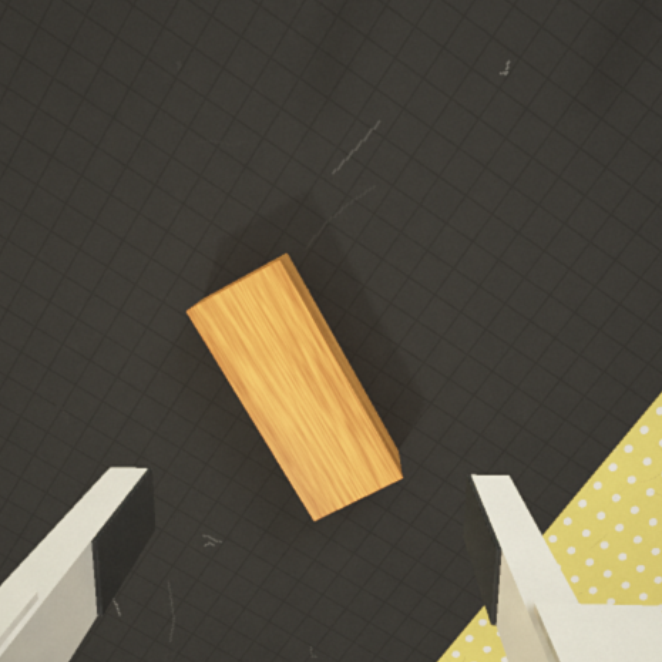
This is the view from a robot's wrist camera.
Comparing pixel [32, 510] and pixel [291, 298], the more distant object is pixel [32, 510].
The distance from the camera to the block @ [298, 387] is 21.5 cm.
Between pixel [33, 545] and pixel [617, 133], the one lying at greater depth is pixel [33, 545].
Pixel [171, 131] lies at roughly 22.0 cm from the camera.
